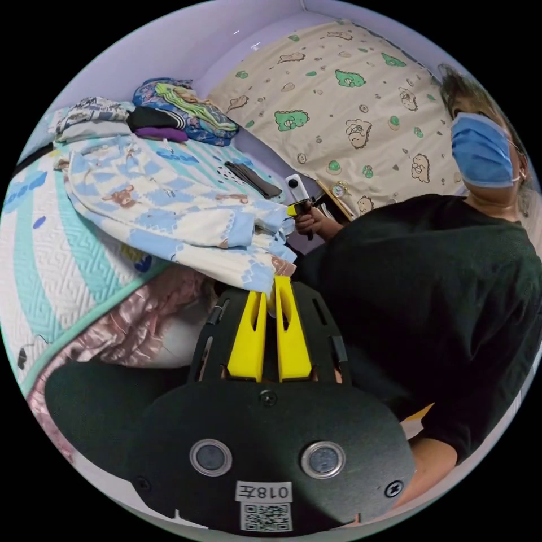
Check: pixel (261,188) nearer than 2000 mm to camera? yes
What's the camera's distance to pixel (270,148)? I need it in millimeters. roughly 1241 mm
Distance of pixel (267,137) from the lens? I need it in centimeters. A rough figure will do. roughly 112 cm
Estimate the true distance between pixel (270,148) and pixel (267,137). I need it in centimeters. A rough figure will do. roughly 13 cm
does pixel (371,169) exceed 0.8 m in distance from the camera yes
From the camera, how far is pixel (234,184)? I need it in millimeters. roughly 873 mm
